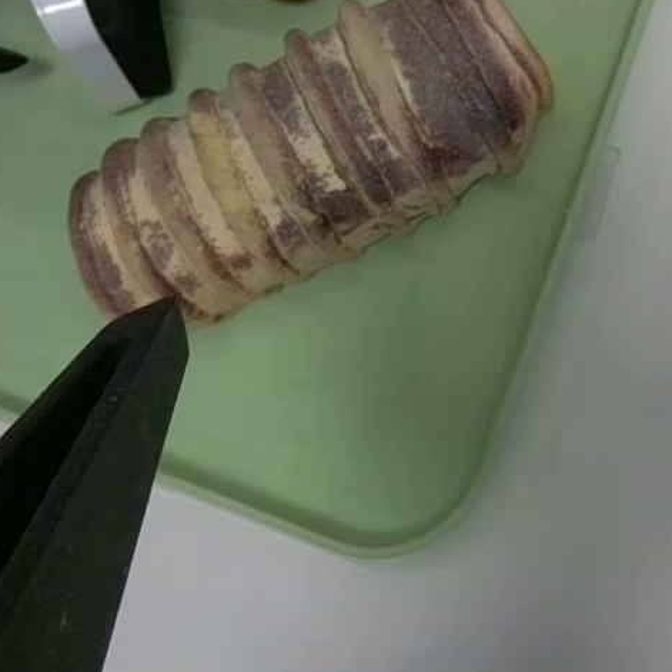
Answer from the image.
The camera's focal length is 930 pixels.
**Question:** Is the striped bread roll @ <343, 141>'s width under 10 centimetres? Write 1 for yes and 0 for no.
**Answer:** 1

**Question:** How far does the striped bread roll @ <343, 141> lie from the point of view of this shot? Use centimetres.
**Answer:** In this image, the depth of the striped bread roll @ <343, 141> is roughly 25.8 centimetres.

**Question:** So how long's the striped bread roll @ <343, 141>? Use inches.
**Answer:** The span of the striped bread roll @ <343, 141> along its longest direction is 5.8 inches.

